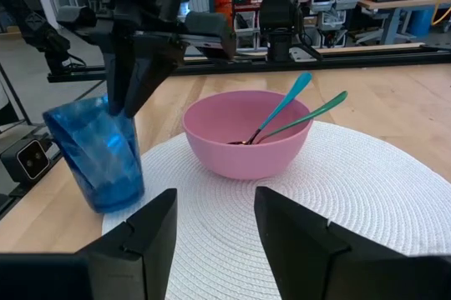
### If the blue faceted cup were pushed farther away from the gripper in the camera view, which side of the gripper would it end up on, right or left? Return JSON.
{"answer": "left"}

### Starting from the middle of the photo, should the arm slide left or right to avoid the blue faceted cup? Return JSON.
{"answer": "right"}

